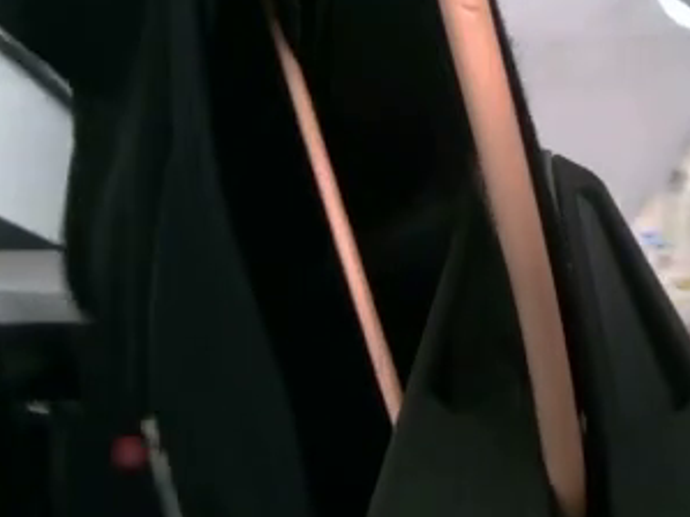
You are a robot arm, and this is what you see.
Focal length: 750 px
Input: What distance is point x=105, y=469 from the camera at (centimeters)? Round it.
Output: about 80 centimeters
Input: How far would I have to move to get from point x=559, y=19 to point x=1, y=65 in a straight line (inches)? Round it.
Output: about 37 inches
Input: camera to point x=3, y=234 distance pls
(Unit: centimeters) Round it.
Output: about 84 centimeters
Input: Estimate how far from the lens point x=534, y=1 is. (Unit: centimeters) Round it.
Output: about 138 centimeters
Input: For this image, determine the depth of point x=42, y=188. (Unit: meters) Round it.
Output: about 1.05 meters
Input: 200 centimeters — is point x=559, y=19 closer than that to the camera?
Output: yes
